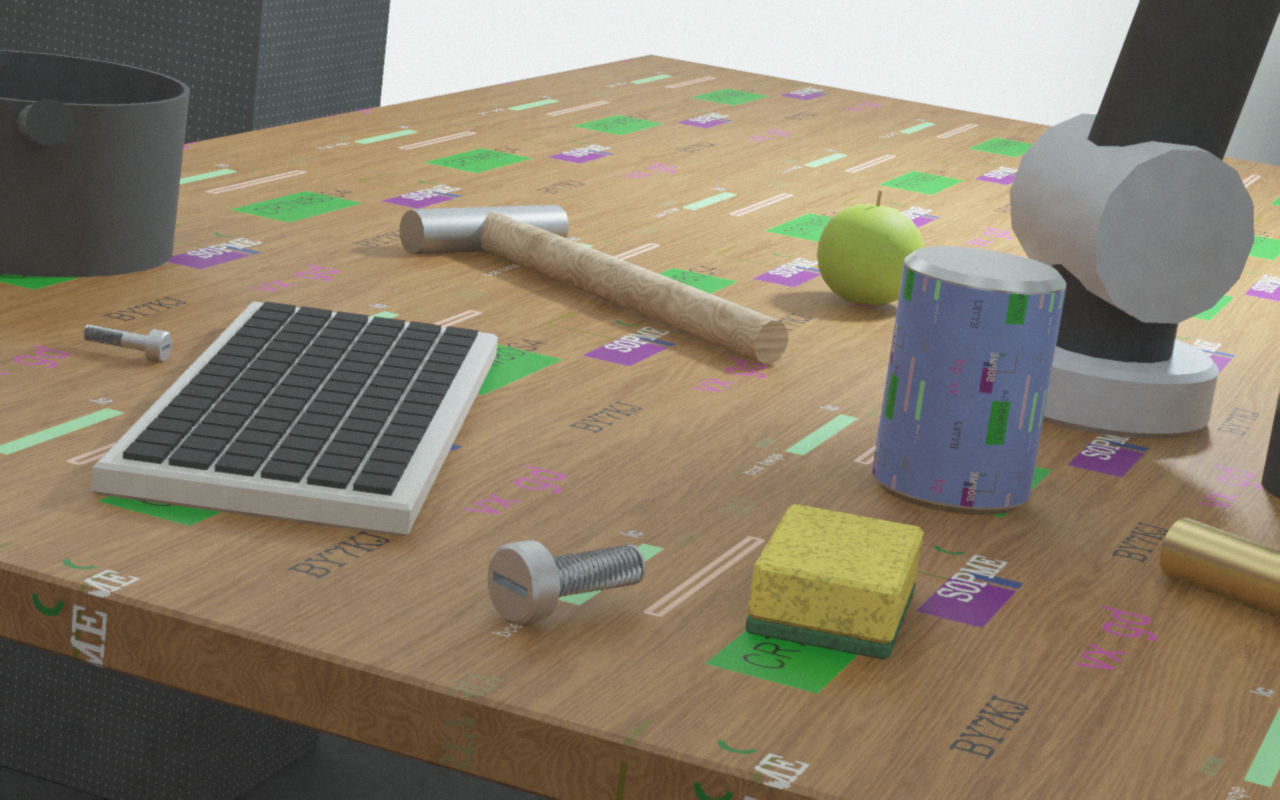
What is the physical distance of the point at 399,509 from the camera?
39.82 inches

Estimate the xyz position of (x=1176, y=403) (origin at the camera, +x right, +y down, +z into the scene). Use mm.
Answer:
(280, 2, 1311)

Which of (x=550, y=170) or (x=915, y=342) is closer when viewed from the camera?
(x=915, y=342)

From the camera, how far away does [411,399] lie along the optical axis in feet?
3.775

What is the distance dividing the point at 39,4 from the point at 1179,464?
1.650 m

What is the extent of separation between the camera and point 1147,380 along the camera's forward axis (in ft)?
4.271

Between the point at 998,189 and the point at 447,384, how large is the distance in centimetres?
93.0

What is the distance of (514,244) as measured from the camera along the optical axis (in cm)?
151.3

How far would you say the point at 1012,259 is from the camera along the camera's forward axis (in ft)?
3.813

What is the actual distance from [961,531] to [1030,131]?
129.9cm

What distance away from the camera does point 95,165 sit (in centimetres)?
135.0

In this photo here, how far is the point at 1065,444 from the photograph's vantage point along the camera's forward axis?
1283mm

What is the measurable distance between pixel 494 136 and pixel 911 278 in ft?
2.874

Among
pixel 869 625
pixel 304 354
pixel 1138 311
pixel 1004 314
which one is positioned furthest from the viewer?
pixel 1138 311

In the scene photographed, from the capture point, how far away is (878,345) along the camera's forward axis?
4.734 ft

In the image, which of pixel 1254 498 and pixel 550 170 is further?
pixel 550 170

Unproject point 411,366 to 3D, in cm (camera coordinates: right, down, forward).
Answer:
(-11.0, -1.6, 120.6)
